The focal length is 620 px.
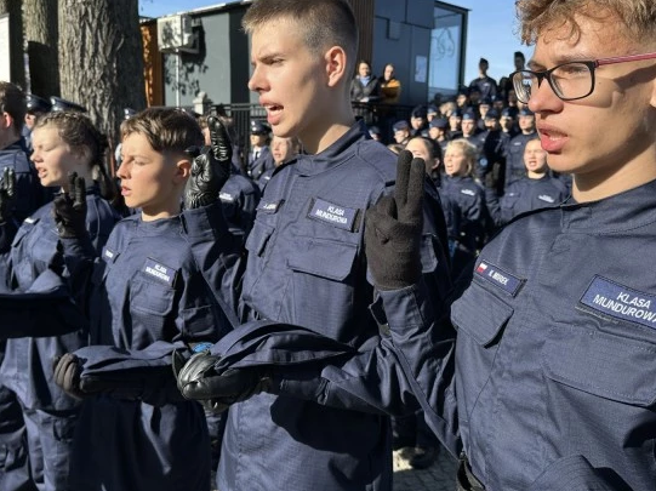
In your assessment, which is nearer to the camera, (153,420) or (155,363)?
(155,363)

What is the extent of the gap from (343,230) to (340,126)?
46cm

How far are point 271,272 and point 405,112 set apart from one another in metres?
15.0

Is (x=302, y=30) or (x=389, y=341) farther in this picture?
(x=302, y=30)

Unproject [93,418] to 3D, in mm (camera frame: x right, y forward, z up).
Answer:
(-974, 2561, -720)

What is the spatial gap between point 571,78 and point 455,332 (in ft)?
2.35

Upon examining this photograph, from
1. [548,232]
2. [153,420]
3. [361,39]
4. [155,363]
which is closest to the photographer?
[548,232]

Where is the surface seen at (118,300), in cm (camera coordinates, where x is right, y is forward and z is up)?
(-89, 260, -23)

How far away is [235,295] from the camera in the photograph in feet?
7.70

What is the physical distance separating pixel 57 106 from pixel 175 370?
465 cm

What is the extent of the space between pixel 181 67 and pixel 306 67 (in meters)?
16.2

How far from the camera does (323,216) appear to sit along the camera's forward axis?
80.9 inches

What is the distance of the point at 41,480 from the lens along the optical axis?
115 inches

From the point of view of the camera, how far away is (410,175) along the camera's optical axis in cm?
155

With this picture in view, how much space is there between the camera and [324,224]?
204 cm

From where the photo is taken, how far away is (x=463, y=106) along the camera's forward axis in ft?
50.6

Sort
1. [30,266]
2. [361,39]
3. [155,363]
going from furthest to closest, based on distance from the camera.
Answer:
1. [361,39]
2. [30,266]
3. [155,363]

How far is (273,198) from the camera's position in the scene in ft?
7.76

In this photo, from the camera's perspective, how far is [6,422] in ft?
10.9

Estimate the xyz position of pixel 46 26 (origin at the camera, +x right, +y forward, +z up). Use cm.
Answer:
(-378, 811, 295)

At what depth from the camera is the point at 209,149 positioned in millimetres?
2470

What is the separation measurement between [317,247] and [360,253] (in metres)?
0.16
